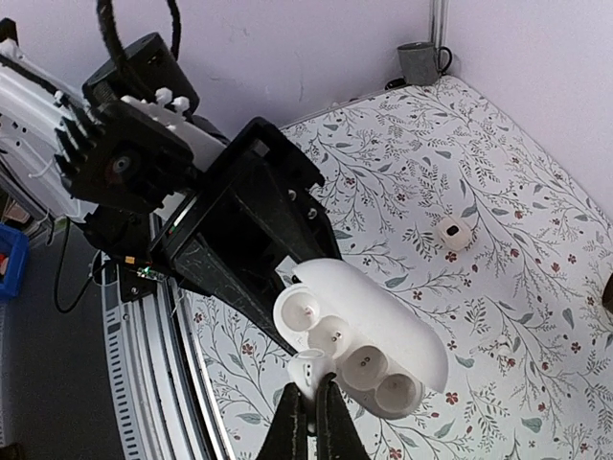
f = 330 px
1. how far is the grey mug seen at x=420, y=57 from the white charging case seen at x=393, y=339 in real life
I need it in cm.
70.6 centimetres.
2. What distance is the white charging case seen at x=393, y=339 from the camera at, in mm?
91 millimetres.
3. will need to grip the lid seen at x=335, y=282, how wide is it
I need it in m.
0.015 metres.
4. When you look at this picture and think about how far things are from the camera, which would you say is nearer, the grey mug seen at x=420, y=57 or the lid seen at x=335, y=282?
The lid.
